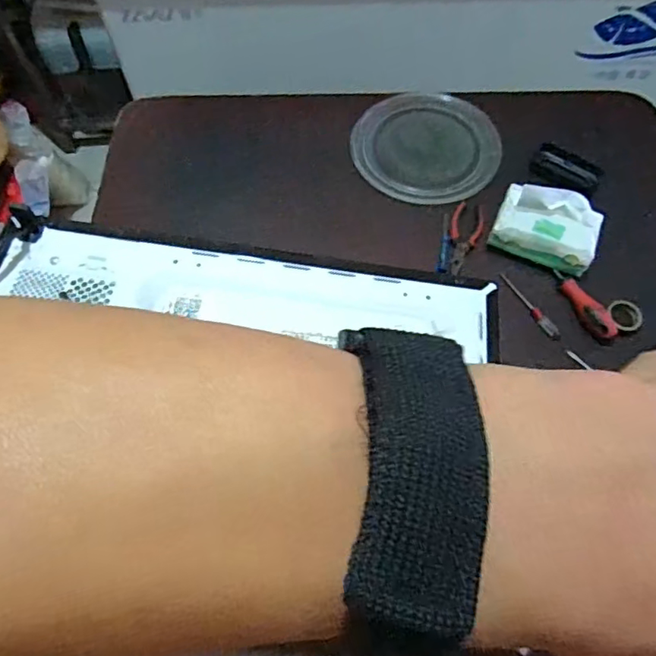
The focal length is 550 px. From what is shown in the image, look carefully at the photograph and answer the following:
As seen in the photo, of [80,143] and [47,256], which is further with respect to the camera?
[80,143]

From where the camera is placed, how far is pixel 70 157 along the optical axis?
1975 millimetres

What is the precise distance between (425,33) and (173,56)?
72.1cm

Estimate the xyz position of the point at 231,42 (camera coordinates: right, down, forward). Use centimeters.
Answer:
(-27.3, -80.2, 152.0)

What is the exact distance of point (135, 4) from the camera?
131.0cm

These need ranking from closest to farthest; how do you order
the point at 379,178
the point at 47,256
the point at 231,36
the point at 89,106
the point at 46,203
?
the point at 47,256 < the point at 379,178 < the point at 231,36 < the point at 46,203 < the point at 89,106

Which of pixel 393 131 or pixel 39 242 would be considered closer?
pixel 39 242

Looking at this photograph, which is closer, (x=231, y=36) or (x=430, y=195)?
(x=430, y=195)

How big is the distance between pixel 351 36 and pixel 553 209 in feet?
3.607

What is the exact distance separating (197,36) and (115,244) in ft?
3.988

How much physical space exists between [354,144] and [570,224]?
37.2 cm

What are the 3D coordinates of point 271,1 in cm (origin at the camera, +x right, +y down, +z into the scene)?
(-15.6, -89.5, 148.2)

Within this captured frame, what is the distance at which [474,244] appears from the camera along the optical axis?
0.835 meters

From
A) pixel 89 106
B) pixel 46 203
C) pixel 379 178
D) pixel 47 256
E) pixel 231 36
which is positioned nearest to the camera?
pixel 47 256

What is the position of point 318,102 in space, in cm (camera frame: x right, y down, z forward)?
(-1.8, -41.0, 98.4)

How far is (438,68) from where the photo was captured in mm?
1633

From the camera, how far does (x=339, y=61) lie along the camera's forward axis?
164.5 cm

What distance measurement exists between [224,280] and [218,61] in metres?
1.319

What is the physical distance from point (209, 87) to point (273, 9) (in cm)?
27.6

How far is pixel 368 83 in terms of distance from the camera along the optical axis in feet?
5.514

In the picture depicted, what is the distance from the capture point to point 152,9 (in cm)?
132.4

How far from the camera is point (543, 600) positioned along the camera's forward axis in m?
0.102

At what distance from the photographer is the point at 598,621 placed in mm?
106
